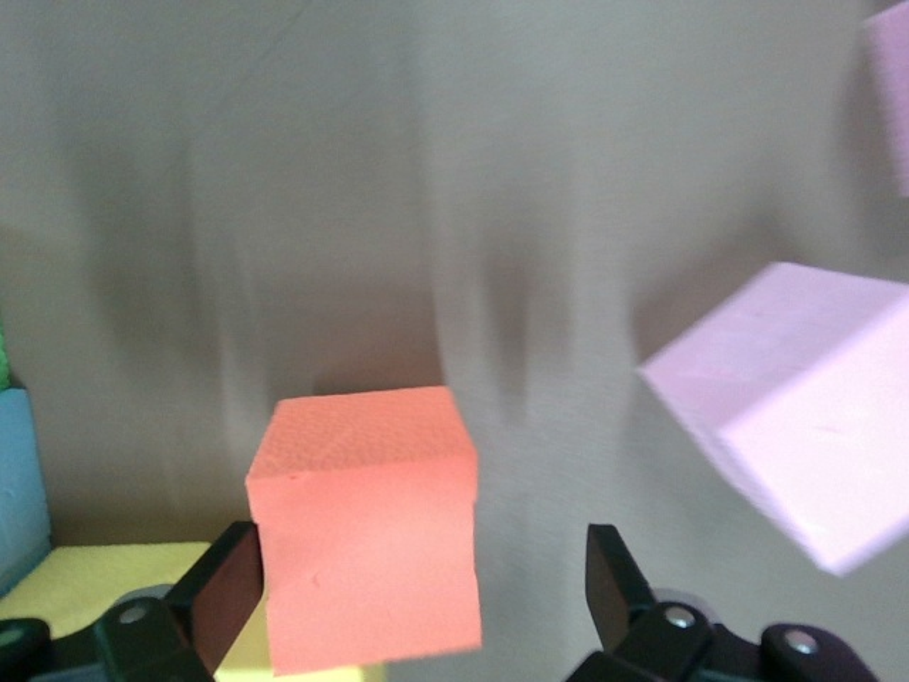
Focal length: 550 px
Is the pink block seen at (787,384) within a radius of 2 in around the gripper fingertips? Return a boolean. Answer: false
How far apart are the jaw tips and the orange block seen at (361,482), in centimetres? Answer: 4.1
